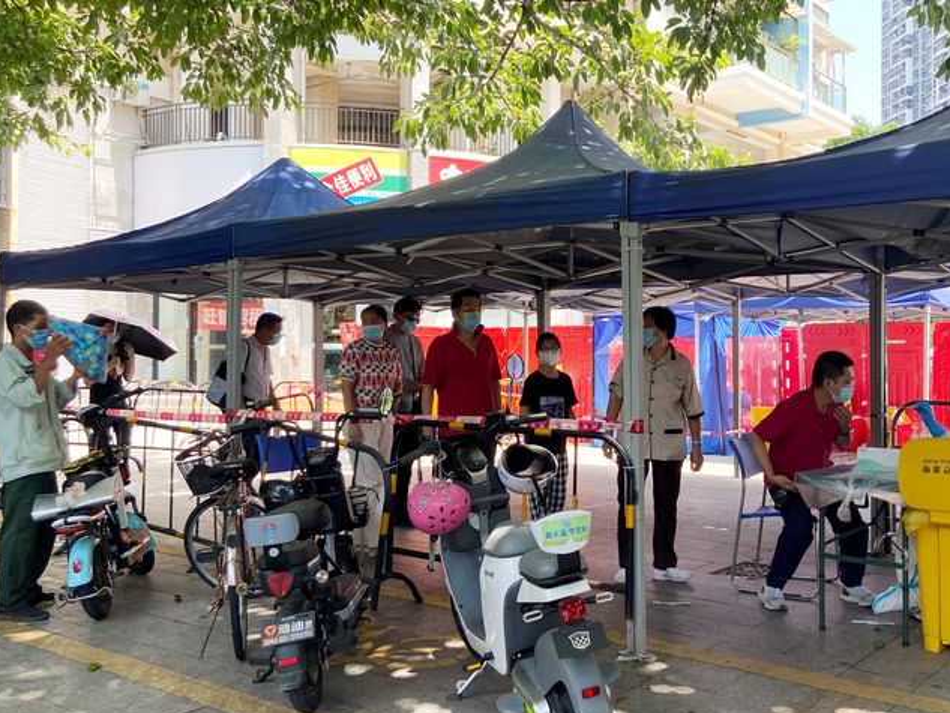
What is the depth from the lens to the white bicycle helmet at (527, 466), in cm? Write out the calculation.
Edge pixels: (495, 467), (558, 467)
True size parallel to the image plane ~ 27.9 cm
Size in the image = 558 - 495 = 63 px
Focal length ~ 1000 px
Depth = focal length * true size / size in the image = 1000 * 27.9 / 63 = 442.9 cm
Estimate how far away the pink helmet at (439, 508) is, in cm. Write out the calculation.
Edge pixels: (407, 504), (471, 504)
True size parallel to the image plane ~ 27.8 cm
Size in the image = 471 - 407 = 64 px
Depth = focal length * true size / size in the image = 1000 * 27.8 / 64 = 434.4 cm
